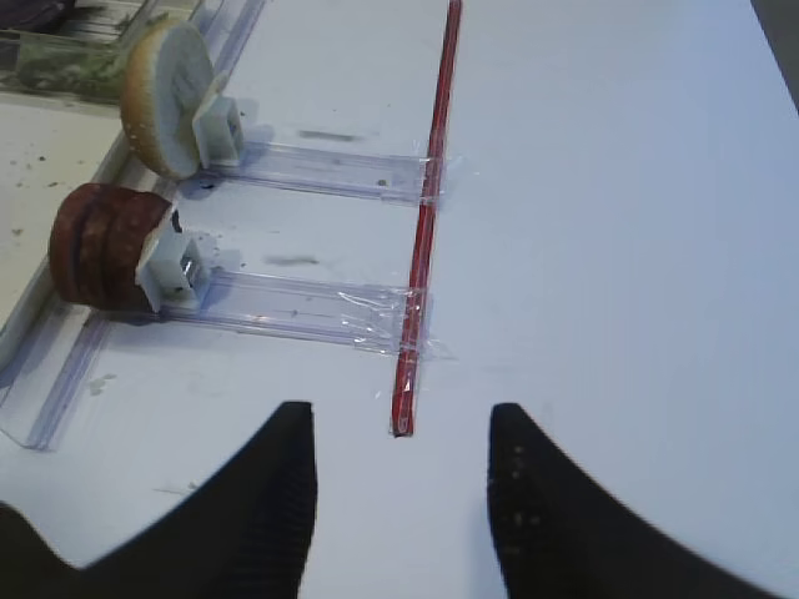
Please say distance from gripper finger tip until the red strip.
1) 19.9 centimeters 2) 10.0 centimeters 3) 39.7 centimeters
1
